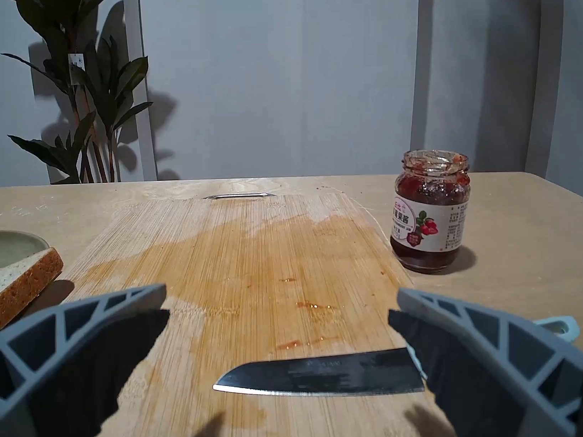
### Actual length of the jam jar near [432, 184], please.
9.8cm

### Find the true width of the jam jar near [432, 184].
5.3cm

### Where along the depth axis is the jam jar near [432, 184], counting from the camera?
25.3cm

